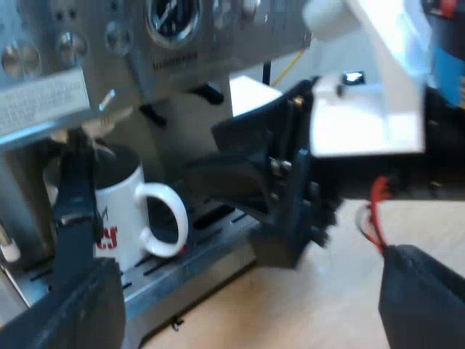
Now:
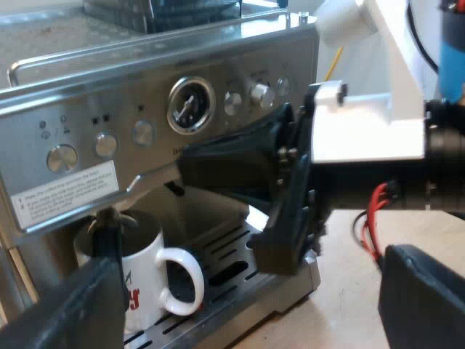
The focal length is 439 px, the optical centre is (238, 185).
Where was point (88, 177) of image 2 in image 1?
[52, 87]
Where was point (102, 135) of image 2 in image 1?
[68, 35]
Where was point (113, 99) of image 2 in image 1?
out of view
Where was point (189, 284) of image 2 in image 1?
[173, 226]
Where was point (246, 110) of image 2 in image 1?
[237, 26]
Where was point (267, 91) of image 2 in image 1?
[261, 3]
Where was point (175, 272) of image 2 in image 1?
[157, 214]
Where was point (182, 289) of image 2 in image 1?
[164, 231]
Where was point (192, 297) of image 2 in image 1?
[176, 238]
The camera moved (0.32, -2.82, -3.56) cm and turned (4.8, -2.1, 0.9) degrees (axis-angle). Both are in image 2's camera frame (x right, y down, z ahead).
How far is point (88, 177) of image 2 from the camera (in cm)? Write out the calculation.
Same point in image 1: (52, 87)
Lens distortion: small
With the camera's turn undone = (52, 87) rotated by (-4.8, 2.1, -0.9) degrees = (72, 129)
Shift in y = 129 − 177 = -48 px
Pixels from centre = 129 − 185 = -56 px
Depth = (focal length × move down − pixels from centre × move ahead) / shift = (439 × (-2.82) − (-56) × (-3.56)) / (-48) = (-1237.98 − 199.36) / (-48) = -1437.34 / (-48) = 29.9 cm
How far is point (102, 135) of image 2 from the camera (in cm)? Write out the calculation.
Same point in image 1: (68, 35)
Lens distortion: small
With the camera's turn undone = (68, 35) rotated by (-4.8, 2.1, -0.9) degrees = (88, 79)
Shift in y = 79 − 135 = -56 px
Pixels from centre = 79 − 185 = -106 px
Depth = (focal length × move down − pixels from centre × move ahead) / shift = (439 × (-2.82) − (-106) × (-3.56)) / (-56) = (-1237.98 − 377.36) / (-56) = -1615.34 / (-56) = 28.8 cm
